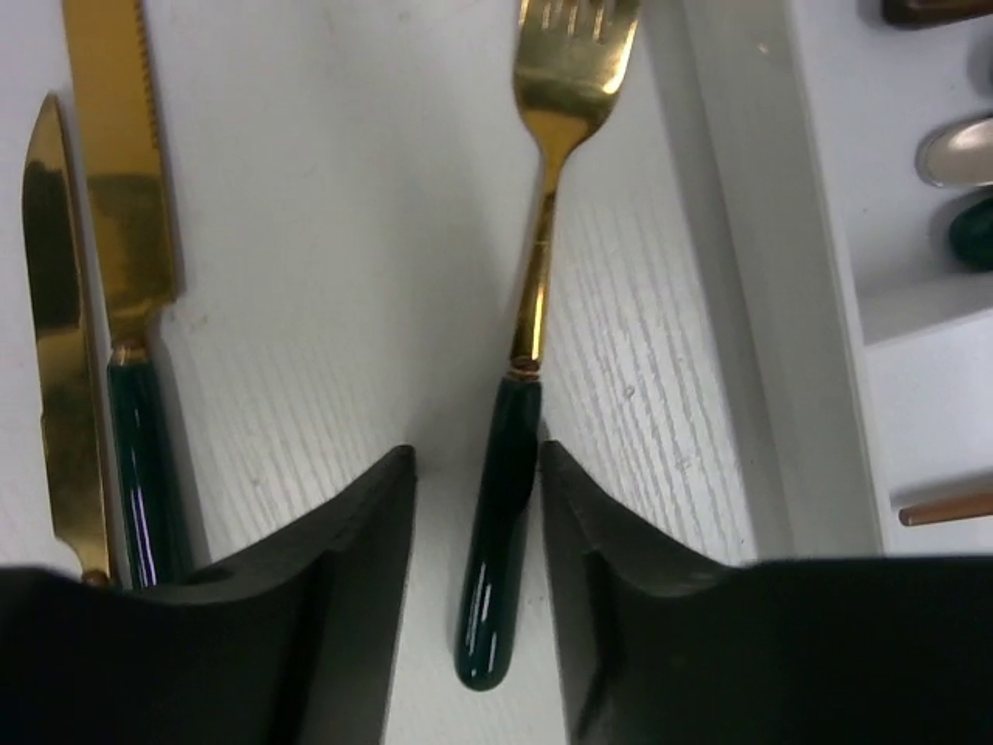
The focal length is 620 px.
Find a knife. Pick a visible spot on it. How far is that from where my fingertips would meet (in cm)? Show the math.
Where the fingertips would meet: at (477, 456), depth ≈ 14.9 cm
Knife: at (104, 31), depth ≈ 12.8 cm
Ahead = object depth − fingertip depth = 12.8 − 14.9 = -2.1 cm
Right of the fingertips ≈ -7.8 cm
Down from the fingertips ≈ -9.2 cm
Straight-line distance = √(ahead² + right² + down²) = √((-2.1)² + (-7.8)² + (-9.2)²) = 12.2 cm
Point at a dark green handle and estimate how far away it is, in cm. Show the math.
Position in the image: (487, 616)
Edges: (474, 531), (523, 538)
Size in pixels = √((523 − 474)² + (538 − 531)²) = 49 px
Actual size ≈ 1.2 cm
Depth = focal length × actual size ÷ size in pixels = 620 × 1.2 ÷ 49 = 15.2 cm
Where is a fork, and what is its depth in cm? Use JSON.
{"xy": [574, 45], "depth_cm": 13.0}
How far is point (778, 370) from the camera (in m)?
0.144
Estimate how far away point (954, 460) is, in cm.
15.2
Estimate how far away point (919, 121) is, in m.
0.134
